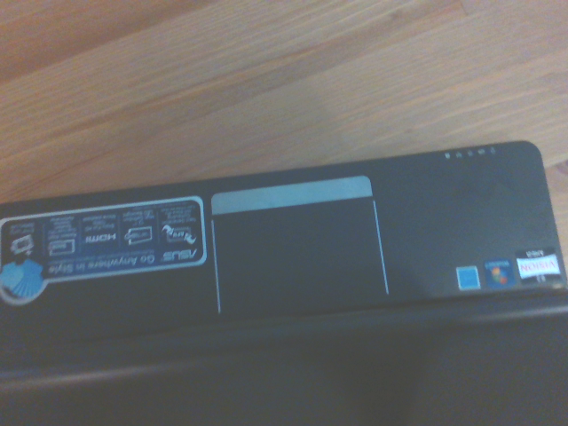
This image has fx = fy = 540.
what's the real distance the long white-bordered sticker at (102, 248) to the touchpad at (300, 253)
Report lengths in mm. Digits only.
Answer: 102
Quick check: how far is the point at (18, 263) from the point at (196, 299), in mm? Digits only.
Answer: 94
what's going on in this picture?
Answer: it's a slightly blurry, upside-down view of the front part of a dark asus laptop with a touchpad and several stickers, resting on a wooden surface.
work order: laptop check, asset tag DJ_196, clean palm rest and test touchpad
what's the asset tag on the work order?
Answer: it's DJ_196
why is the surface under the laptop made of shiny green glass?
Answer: it isn't green glass, it's light brown wood.
Range to the touchpad at (300, 253), in mm? Digits only.
Answer: 274
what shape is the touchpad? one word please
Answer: rectangular
Find the distance between the long white-bordered sticker at (102, 248) and the camera. Report lengths in mm. Digits only.
Answer: 278
